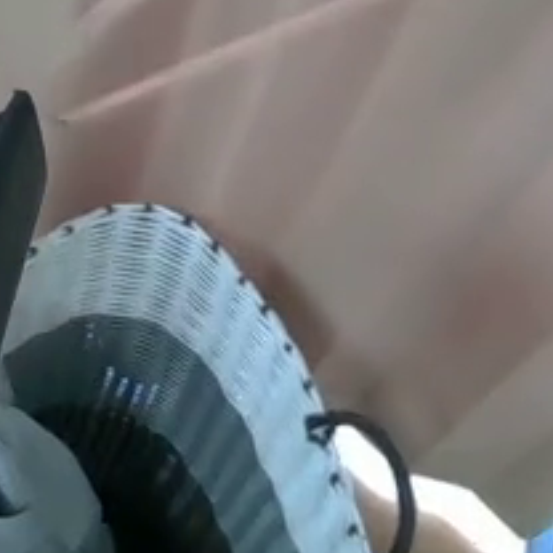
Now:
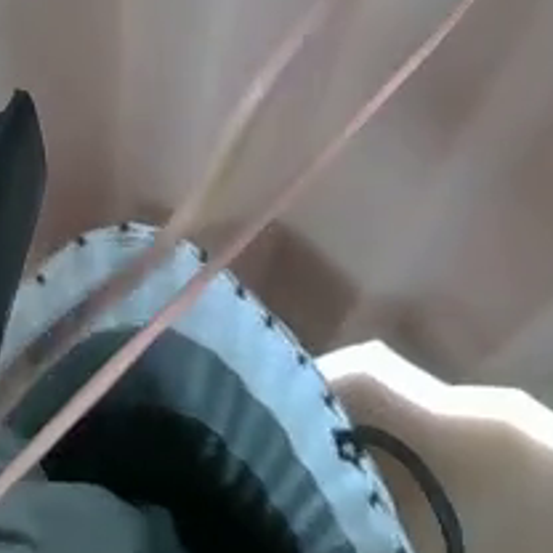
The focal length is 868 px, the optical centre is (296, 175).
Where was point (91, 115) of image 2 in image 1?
[133, 116]
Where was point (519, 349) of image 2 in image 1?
[475, 435]
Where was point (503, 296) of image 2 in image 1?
[467, 370]
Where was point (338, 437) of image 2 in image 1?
[310, 423]
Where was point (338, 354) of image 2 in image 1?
hidden
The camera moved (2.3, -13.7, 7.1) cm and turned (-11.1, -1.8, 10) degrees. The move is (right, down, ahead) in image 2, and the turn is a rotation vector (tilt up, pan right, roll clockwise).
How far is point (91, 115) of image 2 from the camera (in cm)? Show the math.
Match in image 1: (133, 116)
Lens distortion: small
Without the rotation = (133, 116) rotated by (11.1, 1.8, -10) degrees = (134, -28)
Shift in y = -28 - 115 = -143 px
Pixels from centre = -28 - 175 = -203 px
Depth = (focal length * move down - pixels from centre * move ahead) / shift = (868 * (-13.7) - (-203) * 7.1) / (-143) = (-11891.6 - (-1441.3)) / (-143) = -10450.3 / (-143) = 73.1 cm
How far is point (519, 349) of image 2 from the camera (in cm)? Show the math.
Match in image 1: (475, 435)
Lens distortion: small
Without the rotation = (475, 435) rotated by (11.1, 1.8, -10) degrees = (524, 226)
Shift in y = 226 - 349 = -123 px
Pixels from centre = 226 - 175 = 51 px
Depth = (focal length * move down - pixels from centre * move ahead) / shift = (868 * (-13.7) - 51 * 7.1) / (-123) = (-11891.6 - 362.1) / (-123) = -12253.7 / (-123) = 99.6 cm
